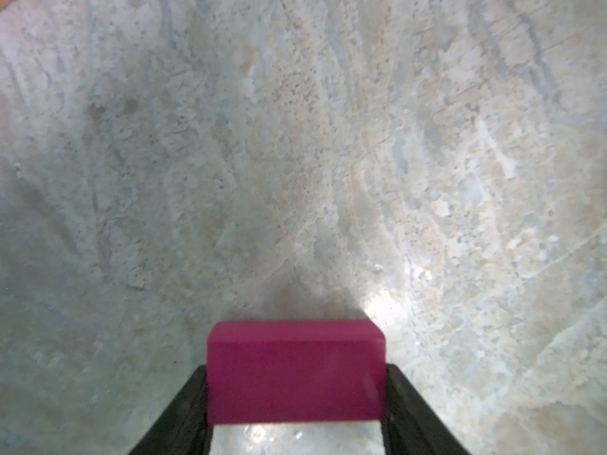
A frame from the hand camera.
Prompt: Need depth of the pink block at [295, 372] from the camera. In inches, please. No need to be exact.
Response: Measured from the camera, the pink block at [295, 372] is 3 in away.

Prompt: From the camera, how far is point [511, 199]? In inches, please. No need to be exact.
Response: Point [511, 199] sits 4 in from the camera.

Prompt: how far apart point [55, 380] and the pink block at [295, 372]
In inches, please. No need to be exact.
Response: The pink block at [295, 372] lies at a distance from point [55, 380] of about 4 in.

